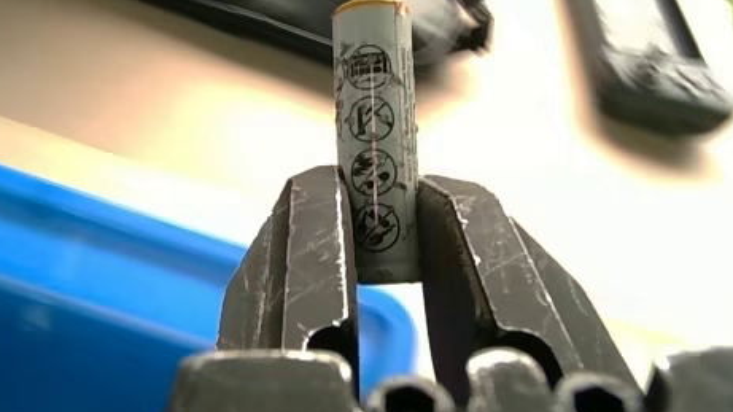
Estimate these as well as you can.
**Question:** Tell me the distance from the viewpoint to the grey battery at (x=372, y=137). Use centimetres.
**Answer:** approx. 10.0 cm

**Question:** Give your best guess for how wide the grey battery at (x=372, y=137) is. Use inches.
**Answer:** approx. 0.5 in

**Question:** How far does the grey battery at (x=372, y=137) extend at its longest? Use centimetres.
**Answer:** approx. 4.7 cm

